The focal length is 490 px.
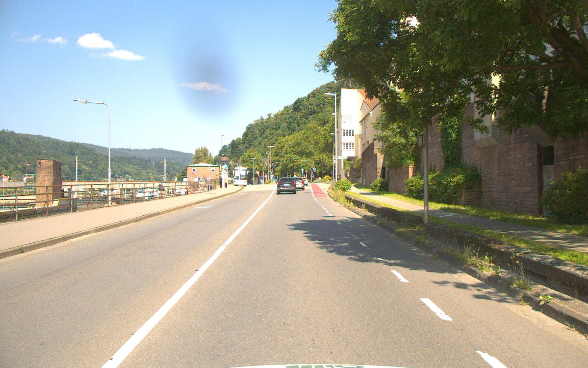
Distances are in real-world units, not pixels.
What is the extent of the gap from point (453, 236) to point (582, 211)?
4385 mm

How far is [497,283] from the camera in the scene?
730 centimetres

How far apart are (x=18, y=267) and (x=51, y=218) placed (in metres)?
9.03

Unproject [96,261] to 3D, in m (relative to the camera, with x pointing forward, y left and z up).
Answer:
(9.58, 3.91, -1.48)

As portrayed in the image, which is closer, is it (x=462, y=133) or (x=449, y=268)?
(x=449, y=268)

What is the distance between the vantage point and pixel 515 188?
61.4ft

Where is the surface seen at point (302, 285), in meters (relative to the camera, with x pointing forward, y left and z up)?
(7.25, -0.05, -1.46)

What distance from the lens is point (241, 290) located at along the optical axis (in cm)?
689

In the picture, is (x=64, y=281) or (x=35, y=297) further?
(x=64, y=281)

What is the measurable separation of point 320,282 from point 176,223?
11365 millimetres

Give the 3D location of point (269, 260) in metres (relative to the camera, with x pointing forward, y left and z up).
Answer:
(9.28, 0.56, -1.42)

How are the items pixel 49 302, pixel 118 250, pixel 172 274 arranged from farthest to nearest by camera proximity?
1. pixel 118 250
2. pixel 172 274
3. pixel 49 302

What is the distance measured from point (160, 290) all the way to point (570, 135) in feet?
43.7

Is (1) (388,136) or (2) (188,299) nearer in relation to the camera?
(2) (188,299)

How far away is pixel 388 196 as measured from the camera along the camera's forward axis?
29.3 meters

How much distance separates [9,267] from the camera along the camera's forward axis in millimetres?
9451

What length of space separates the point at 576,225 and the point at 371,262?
5341 millimetres

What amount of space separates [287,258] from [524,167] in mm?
12051

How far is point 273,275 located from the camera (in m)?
7.91

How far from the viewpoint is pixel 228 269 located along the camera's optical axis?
27.5 feet

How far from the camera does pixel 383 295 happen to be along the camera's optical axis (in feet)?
21.5

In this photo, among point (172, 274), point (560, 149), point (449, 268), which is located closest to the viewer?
point (172, 274)

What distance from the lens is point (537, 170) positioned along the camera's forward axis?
17.0 meters
